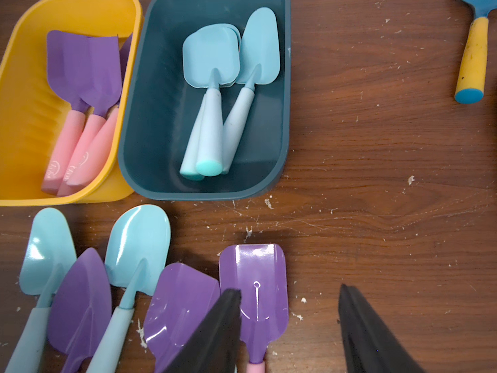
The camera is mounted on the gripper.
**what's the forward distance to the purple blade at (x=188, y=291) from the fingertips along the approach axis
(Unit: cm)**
about 9.3 cm

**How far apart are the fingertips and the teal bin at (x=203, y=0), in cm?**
about 33.3 cm

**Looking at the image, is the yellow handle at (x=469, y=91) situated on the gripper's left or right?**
right

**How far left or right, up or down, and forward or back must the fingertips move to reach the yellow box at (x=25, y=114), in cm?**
32.6 cm to the left, 2.3 cm up, 21.8 cm forward

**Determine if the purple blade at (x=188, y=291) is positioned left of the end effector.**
yes

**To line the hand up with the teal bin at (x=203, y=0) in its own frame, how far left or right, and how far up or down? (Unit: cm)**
10.4 cm to the left, 14.2 cm up

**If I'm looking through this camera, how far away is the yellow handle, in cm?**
about 25.4 cm

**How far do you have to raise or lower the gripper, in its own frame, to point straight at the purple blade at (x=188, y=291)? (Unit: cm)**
11.6 cm down

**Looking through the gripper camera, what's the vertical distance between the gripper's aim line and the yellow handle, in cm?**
5.1 cm up

